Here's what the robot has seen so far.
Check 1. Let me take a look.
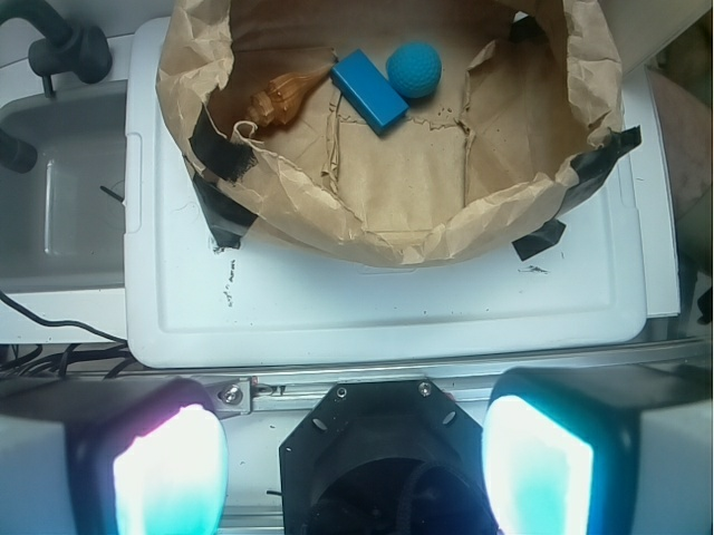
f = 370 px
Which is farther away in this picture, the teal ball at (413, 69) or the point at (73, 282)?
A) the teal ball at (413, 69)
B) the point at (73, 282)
B
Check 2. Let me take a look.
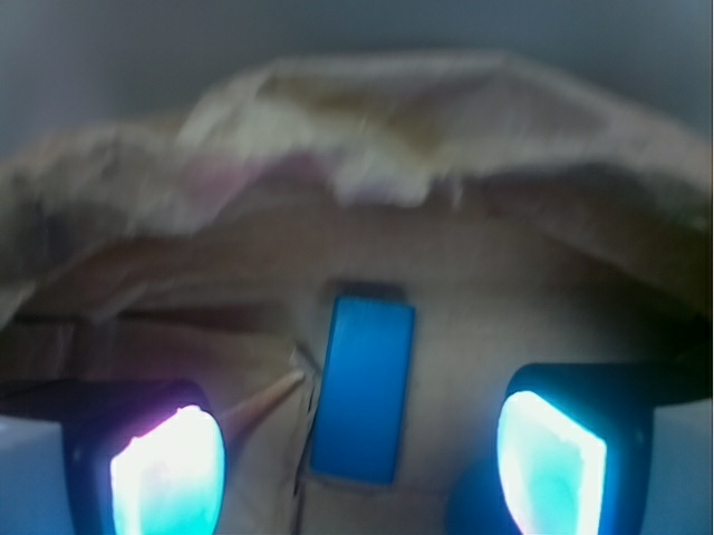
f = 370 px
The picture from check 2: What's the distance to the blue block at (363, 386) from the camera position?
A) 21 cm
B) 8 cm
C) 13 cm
C
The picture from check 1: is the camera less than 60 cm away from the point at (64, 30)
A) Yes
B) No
A
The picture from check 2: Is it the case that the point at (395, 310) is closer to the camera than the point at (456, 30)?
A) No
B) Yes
B
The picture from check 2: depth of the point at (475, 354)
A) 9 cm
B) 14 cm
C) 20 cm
B
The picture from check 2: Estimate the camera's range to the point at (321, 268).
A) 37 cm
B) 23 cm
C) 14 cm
C
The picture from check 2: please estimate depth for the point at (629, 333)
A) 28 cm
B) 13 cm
B
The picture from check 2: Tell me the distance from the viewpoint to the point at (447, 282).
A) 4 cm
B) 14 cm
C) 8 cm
B
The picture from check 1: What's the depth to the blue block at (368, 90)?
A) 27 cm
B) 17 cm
A
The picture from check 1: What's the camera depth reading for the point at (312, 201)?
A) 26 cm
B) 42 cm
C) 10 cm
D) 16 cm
D
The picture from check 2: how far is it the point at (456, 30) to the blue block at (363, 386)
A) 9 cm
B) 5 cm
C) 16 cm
C
